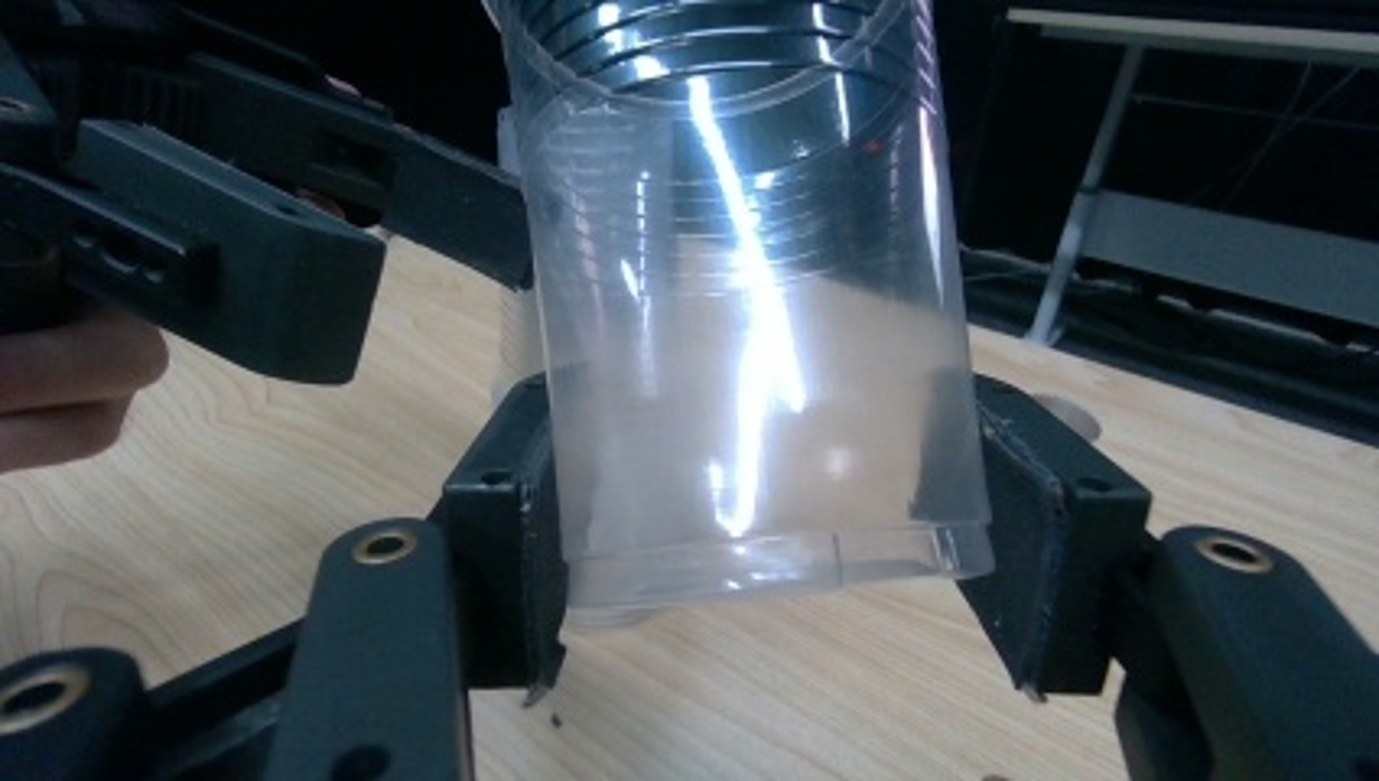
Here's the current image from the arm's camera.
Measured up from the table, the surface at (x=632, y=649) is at 0.0 centimeters.
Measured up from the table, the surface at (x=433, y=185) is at 17.6 centimeters.
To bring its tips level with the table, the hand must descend 16.1 centimeters.
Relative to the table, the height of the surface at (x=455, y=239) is 16.4 centimeters.
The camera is 22.7 centimeters above the table.
